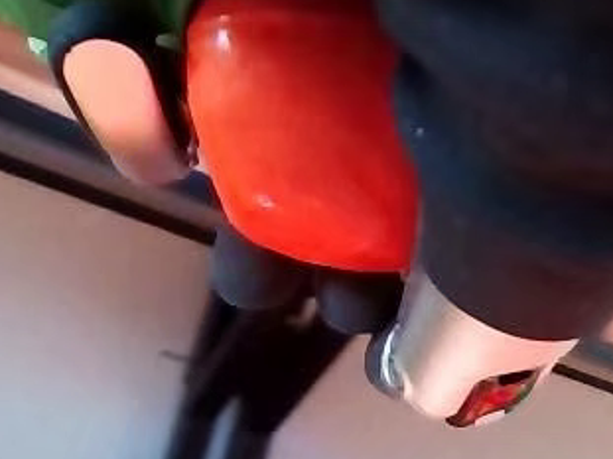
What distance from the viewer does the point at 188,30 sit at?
0.102 m

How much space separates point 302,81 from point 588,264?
0.167 ft

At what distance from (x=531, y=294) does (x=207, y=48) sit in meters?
0.062

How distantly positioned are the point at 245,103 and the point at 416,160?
0.105ft

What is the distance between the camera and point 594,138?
60 millimetres

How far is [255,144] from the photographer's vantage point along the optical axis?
10.0cm

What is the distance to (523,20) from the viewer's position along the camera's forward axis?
2.37 inches

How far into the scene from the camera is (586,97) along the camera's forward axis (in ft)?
0.191

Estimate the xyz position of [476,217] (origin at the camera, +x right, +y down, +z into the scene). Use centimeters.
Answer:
(2.1, -0.1, 7.3)

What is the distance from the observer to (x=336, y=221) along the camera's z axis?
0.101 meters

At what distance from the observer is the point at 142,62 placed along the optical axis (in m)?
0.110

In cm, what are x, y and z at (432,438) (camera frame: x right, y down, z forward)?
(17.5, 29.0, 79.5)

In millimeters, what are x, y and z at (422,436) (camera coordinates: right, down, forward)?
(160, 285, 789)

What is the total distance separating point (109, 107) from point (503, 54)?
0.079 m

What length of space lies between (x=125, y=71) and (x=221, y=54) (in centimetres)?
2.4

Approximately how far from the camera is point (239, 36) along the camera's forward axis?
95 millimetres

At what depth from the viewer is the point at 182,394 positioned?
66.5 centimetres

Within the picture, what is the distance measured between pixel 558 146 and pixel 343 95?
41 mm
